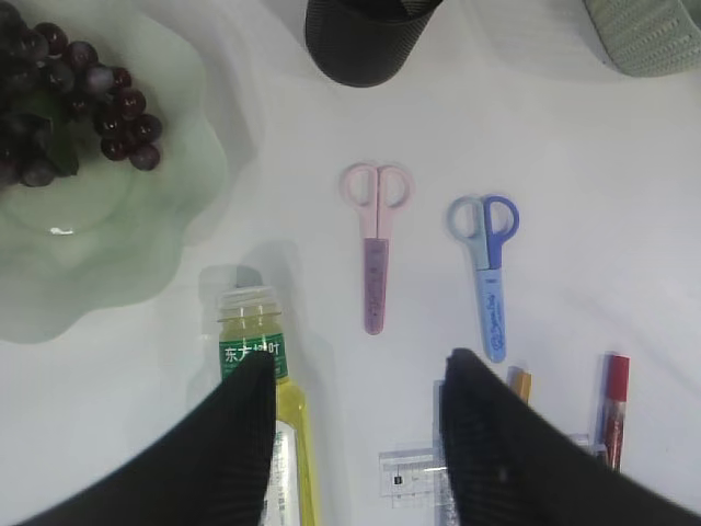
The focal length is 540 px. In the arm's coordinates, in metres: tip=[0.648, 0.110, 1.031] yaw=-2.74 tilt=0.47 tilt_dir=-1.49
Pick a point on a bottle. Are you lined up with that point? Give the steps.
Bottle: pixel (252, 329)
Going straight down, the gripper lands at: (297, 320)
Error right in the image: about -0.029 m
Error up in the image: about -0.003 m
Image right, in the arm's axes = (cos(yaw), sin(yaw)) = (cos(-2.74), sin(-2.74)) = (-0.920, -0.391)
Image up, in the arm's axes = (-sin(yaw), cos(yaw)) = (0.391, -0.920)
Move = error right * image right + error up * image up = -0.029 * (-0.920, -0.391) + (-0.003) * (0.391, -0.920) = (0.026, 0.014) m
New position = tip + move = (0.648, 0.110) + (0.026, 0.014) = (0.674, 0.124) m
Distance to move = sqrt(0.026^2 + 0.014^2) = 0.030 m
Lined up (within 0.02 m)? 0.030 >= 0.02, so no
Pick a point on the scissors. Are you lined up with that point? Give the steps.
Scissors: pixel (376, 213)
Going straight down, the gripper lands at: (297, 320)
Error right in the image: about 0.057 m
Error up in the image: about 0.077 m
Image right, in the arm's axes = (cos(yaw), sin(yaw)) = (cos(-2.74), sin(-2.74)) = (-0.920, -0.391)
Image up, in the arm's axes = (-sin(yaw), cos(yaw)) = (0.391, -0.920)
Move = error right * image right + error up * image up = 0.057 * (-0.920, -0.391) + 0.077 * (0.391, -0.920) = (-0.022, -0.093) m
New position = tip + move = (0.648, 0.110) + (-0.022, -0.093) = (0.626, 0.017) m
Distance to move = sqrt((-0.022)^2 + (-0.093)^2) = 0.096 m
Lined up (within 0.02 m)? 0.096 >= 0.02, so no
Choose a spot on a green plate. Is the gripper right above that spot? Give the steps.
Green plate: pixel (91, 241)
Going straight down, the gripper lands at: (297, 320)
Error right in the image: about -0.136 m
Error up in the image: about 0.052 m
Image right, in the arm's axes = (cos(yaw), sin(yaw)) = (cos(-2.74), sin(-2.74)) = (-0.920, -0.391)
Image up, in the arm's axes = (-sin(yaw), cos(yaw)) = (0.391, -0.920)
Move = error right * image right + error up * image up = -0.136 * (-0.920, -0.391) + 0.052 * (0.391, -0.920) = (0.145, 0.005) m
New position = tip + move = (0.648, 0.110) + (0.145, 0.005) = (0.793, 0.115) m
Distance to move = sqrt(0.145^2 + 0.005^2) = 0.145 m
Lined up (within 0.02 m)? 0.145 >= 0.02, so no
